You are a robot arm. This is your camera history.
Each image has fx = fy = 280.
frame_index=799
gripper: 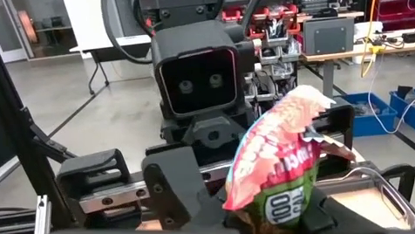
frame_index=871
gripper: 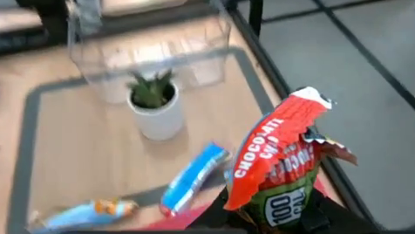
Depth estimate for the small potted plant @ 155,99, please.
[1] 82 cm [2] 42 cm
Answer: 2
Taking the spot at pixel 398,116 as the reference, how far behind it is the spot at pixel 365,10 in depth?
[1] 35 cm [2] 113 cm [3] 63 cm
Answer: 3
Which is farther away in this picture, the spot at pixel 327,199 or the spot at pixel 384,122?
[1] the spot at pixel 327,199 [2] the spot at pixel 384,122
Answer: 2
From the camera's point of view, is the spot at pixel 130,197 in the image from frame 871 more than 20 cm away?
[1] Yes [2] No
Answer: 1
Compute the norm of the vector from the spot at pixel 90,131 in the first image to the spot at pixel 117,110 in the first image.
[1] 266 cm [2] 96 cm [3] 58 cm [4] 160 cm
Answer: 3
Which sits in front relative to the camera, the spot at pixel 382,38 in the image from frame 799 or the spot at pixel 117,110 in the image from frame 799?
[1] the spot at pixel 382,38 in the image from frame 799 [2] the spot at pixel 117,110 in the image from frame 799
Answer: 1
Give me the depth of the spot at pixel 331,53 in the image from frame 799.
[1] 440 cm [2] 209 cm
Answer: 2
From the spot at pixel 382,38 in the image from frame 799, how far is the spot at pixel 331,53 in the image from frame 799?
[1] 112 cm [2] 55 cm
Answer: 2
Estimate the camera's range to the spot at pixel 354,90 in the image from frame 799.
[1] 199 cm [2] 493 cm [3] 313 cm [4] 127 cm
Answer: 3
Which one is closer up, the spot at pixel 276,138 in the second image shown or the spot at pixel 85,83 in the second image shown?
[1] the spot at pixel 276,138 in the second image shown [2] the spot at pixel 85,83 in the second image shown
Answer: 1
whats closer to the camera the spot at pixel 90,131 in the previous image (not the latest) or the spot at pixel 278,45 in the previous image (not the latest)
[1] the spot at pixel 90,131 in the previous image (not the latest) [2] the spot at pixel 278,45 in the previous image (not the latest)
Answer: 2
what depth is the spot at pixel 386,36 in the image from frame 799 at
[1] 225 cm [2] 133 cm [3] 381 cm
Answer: 1
